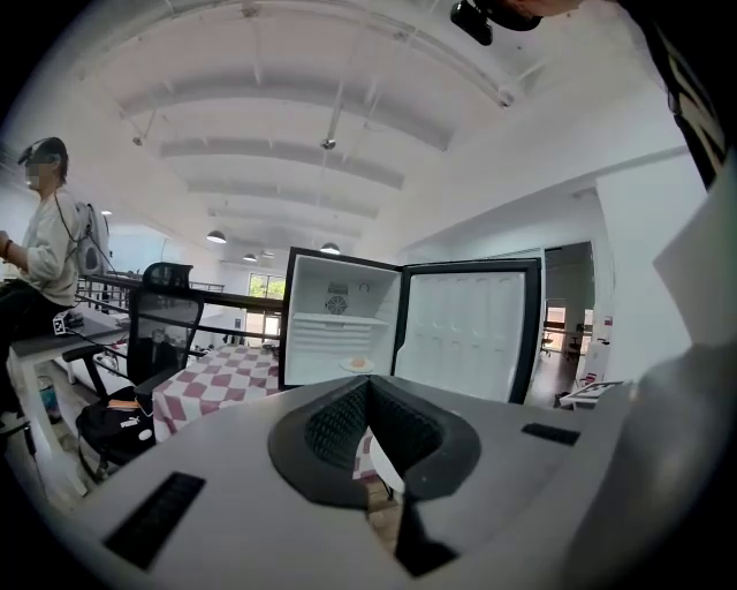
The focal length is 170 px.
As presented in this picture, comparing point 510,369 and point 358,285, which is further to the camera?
point 358,285

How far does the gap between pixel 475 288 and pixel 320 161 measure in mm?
3653

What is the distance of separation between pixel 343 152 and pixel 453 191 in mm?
1994

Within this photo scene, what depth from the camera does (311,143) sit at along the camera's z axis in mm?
2374

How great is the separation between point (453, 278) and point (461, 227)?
2233 millimetres

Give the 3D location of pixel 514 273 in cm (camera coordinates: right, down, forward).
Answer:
(35.4, -4.7, 34.9)

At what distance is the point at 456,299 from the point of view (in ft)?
1.507

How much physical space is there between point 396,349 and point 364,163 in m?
3.459

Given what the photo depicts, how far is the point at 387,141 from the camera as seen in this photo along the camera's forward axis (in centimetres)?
224.4

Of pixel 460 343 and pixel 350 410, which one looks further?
pixel 460 343

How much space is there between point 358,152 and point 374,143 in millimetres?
359

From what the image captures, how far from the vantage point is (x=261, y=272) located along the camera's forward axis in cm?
499.1

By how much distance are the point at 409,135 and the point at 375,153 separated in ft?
2.333

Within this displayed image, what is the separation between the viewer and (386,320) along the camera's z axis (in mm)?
678

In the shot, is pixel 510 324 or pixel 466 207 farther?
pixel 466 207

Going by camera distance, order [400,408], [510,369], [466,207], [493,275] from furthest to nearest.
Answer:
[466,207], [493,275], [510,369], [400,408]

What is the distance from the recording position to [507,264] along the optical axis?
1.200 feet

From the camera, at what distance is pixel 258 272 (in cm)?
494.8

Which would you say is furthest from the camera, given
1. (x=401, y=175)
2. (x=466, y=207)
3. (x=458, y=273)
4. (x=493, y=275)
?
(x=401, y=175)

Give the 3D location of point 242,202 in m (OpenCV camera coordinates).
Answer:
(-3.210, -2.317, 3.558)

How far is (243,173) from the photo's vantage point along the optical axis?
9.148ft

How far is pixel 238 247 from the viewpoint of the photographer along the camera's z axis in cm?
467.4

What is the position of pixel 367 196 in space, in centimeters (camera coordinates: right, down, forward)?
(-1.5, -228.1, 378.8)
